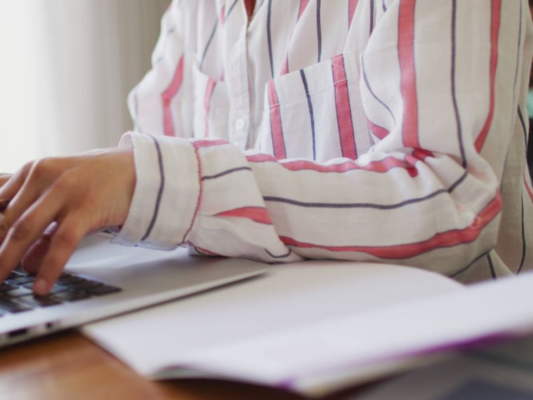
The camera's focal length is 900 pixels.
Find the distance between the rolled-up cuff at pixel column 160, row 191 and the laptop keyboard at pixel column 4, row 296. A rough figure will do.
15 centimetres
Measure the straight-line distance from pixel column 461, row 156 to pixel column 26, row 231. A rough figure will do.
37 centimetres
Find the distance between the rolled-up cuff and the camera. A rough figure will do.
69 centimetres
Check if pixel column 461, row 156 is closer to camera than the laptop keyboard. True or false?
false
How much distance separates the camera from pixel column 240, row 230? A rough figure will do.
71 centimetres
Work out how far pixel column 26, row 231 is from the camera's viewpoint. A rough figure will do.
65 centimetres
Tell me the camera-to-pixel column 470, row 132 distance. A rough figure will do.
75 centimetres
